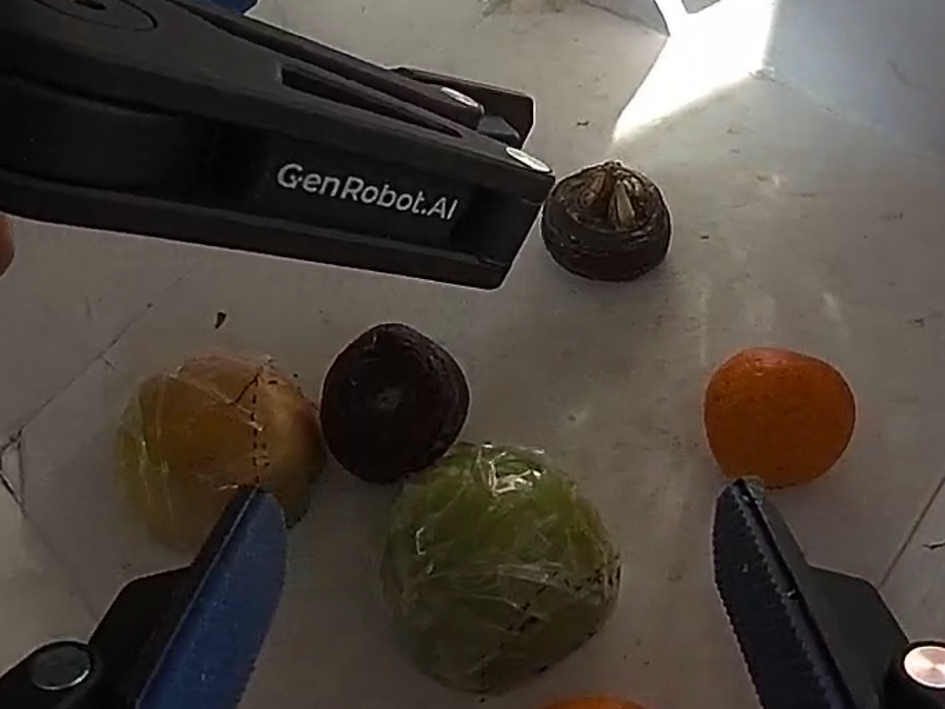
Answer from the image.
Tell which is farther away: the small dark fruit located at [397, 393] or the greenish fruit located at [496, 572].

the small dark fruit

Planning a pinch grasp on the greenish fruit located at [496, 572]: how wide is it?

0.055 metres

